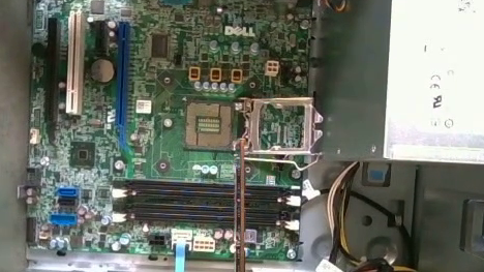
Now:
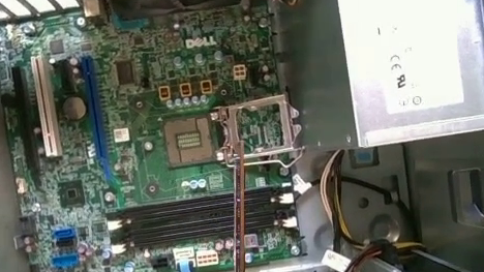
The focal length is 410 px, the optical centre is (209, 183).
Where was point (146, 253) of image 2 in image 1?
[144, 228]
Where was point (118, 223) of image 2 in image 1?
[123, 193]
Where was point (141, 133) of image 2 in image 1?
[163, 109]
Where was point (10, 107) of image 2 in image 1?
[39, 57]
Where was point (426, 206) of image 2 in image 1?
[428, 235]
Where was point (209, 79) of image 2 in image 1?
[241, 69]
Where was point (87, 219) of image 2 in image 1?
[93, 183]
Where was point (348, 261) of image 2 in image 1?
out of view
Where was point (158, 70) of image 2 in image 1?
[192, 51]
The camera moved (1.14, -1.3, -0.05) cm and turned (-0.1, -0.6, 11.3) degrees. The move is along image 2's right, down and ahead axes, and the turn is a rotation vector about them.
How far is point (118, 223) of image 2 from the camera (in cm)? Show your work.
Match in image 1: (123, 193)
Lens distortion: small
With the camera's turn undone = (123, 193) rotated by (0.1, 0.6, -11.3) degrees = (131, 208)
Disparity in y = 208 − 223 = -15 px
Pixels from centre = 208 − 183 = 25 px
Depth = (focal length × move down − pixels from centre × move ahead) / disparity = (410 × (-1.3) − 25 × (-0.05)) / (-15) = (-533 − (-1.25)) / (-15) = -531.75 / (-15) = 35.5 cm
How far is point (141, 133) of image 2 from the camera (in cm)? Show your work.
Match in image 1: (163, 109)
Lens distortion: small
With the camera's turn undone = (163, 109) rotated by (0.1, 0.6, -11.3) degrees = (154, 118)
Disparity in y = 118 − 133 = -15 px
Pixels from centre = 118 − 183 = -65 px
Depth = (focal length × move down − pixels from centre × move ahead) / disparity = (410 × (-1.3) − (-65) × (-0.05)) / (-15) = (-533 − 3.25) / (-15) = -536.25 / (-15) = 35.8 cm
